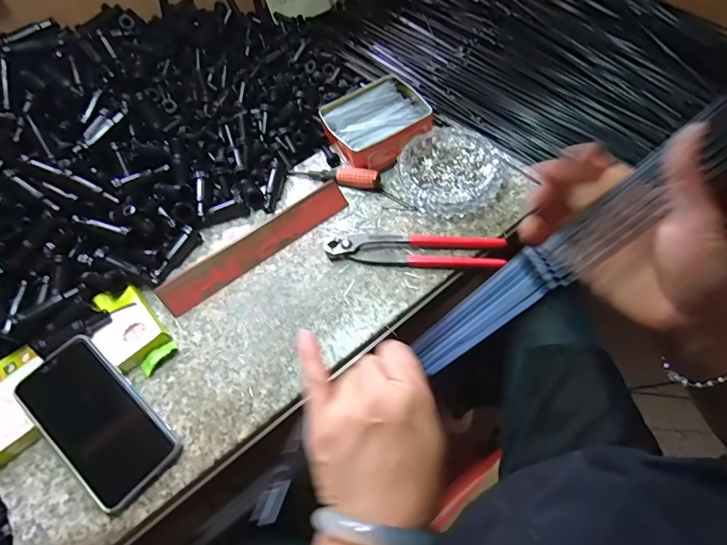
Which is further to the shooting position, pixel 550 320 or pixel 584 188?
pixel 550 320

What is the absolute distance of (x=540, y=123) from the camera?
54.6 cm

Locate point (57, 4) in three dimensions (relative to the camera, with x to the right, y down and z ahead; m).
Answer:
(-0.412, -0.365, 0.615)

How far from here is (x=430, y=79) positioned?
0.605 metres

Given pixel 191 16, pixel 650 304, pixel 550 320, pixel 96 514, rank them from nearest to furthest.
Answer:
pixel 650 304, pixel 96 514, pixel 550 320, pixel 191 16

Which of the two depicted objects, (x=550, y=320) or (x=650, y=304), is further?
(x=550, y=320)

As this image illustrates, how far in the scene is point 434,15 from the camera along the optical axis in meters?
0.660

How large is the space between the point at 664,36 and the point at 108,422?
77.0cm

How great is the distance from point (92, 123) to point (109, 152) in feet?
0.168

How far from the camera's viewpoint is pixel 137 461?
1.292 feet

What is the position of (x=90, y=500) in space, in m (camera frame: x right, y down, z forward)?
(-0.238, 0.201, 0.396)

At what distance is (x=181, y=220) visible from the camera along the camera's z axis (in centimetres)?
52.0

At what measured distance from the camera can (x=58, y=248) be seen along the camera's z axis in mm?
495

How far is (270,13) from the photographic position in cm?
73.4

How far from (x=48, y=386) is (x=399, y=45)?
0.625 meters

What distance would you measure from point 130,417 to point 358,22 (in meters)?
0.650

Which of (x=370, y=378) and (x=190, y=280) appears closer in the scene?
(x=370, y=378)

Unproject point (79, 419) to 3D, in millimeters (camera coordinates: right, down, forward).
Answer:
(-256, 134, 409)

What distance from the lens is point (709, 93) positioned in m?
0.483

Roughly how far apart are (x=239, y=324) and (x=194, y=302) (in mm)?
61

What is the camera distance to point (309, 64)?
0.621 m

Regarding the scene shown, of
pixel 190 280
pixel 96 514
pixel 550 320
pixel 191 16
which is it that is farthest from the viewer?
pixel 191 16

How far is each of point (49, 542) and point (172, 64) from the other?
23.18 inches
